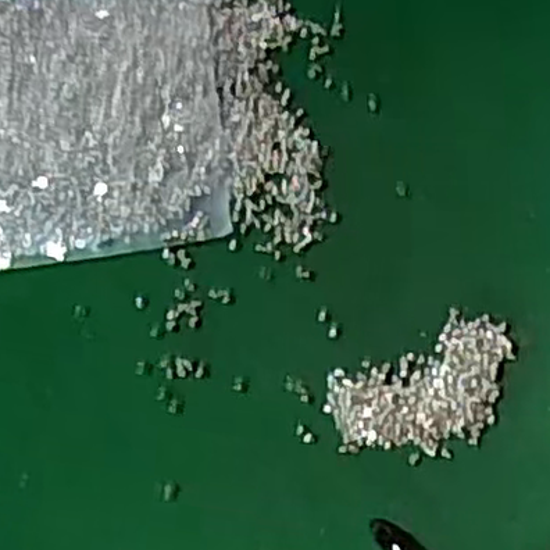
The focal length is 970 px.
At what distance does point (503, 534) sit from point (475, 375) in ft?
0.12

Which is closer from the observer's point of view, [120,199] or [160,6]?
[120,199]

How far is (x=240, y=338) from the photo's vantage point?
232 millimetres

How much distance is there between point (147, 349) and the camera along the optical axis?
231 millimetres

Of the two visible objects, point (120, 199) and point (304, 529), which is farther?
point (120, 199)

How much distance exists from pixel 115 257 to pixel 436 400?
0.283ft

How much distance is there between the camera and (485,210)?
24.6 cm

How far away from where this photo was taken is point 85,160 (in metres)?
0.25

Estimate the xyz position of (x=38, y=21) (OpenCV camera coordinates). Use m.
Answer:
(-0.067, -0.071, 0.280)

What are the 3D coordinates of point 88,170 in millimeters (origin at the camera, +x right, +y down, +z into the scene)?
(-48, -27, 252)

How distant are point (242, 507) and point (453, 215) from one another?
0.297 ft

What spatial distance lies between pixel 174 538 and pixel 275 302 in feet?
0.20

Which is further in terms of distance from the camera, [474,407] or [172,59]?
[172,59]

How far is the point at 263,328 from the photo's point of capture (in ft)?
0.76

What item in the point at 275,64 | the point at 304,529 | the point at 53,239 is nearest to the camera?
the point at 304,529

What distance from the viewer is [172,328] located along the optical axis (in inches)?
9.22

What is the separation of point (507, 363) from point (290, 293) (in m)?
0.05

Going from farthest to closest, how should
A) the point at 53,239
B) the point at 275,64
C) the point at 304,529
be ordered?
1. the point at 275,64
2. the point at 53,239
3. the point at 304,529

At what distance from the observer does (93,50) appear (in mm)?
268

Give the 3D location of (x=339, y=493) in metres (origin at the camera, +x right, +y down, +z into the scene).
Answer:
(0.014, 0.048, 0.211)

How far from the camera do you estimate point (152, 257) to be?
24.3 cm

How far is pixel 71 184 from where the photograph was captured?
0.25 meters

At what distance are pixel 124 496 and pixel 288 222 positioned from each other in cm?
7.8
